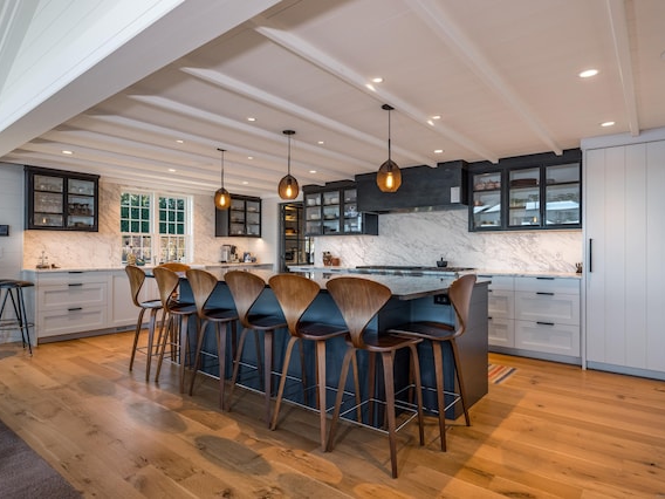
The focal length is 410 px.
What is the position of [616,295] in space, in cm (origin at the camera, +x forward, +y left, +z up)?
(424, -290, -47)

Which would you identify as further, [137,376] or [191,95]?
[137,376]

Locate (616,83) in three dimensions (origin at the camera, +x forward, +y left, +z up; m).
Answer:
(3.02, -2.07, 1.21)

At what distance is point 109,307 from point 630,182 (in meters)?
6.64

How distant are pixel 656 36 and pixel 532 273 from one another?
2943mm

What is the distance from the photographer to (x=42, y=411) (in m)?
3.00

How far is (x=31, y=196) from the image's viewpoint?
544 centimetres

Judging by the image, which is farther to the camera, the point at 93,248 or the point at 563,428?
the point at 93,248

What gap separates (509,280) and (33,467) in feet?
15.3

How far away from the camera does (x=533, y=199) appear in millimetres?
5173

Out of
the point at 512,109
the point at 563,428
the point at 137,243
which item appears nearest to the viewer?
the point at 563,428

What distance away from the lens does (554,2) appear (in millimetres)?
2052

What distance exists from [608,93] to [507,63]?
1114mm

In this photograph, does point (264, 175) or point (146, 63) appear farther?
point (264, 175)

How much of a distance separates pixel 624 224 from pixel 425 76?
283cm

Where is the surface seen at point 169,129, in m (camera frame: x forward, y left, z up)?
(3.98, 1.61, 1.18)

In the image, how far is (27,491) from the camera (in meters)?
2.03

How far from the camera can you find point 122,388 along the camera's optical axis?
352 cm

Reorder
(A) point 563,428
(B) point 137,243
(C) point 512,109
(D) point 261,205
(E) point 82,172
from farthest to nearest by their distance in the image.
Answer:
(D) point 261,205 > (B) point 137,243 > (E) point 82,172 > (C) point 512,109 > (A) point 563,428

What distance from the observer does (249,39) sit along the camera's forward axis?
7.74ft

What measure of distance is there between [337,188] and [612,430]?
5115 mm

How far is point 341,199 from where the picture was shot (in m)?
7.01

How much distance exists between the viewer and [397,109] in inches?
135
